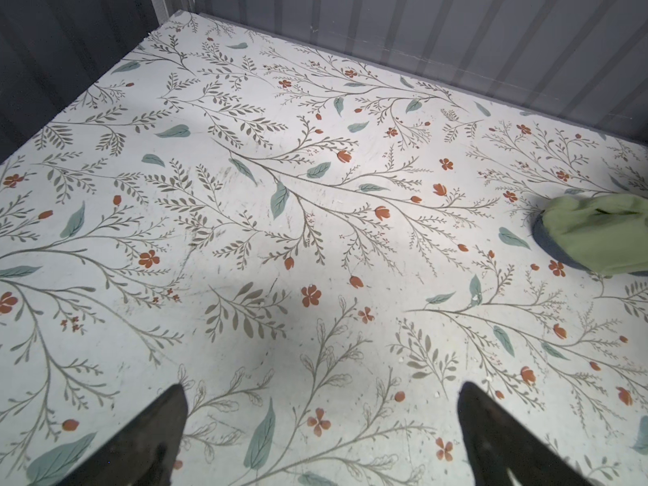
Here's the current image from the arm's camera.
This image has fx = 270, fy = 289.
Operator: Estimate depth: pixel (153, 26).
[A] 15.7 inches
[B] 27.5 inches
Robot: A
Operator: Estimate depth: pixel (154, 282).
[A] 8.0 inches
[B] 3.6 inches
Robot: A
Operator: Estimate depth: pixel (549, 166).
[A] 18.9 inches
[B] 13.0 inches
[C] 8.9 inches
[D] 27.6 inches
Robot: B
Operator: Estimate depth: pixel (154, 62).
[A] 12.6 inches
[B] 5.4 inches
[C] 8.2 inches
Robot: A
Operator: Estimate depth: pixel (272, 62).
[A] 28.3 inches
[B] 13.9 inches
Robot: B
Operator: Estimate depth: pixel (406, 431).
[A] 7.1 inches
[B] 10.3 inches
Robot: A
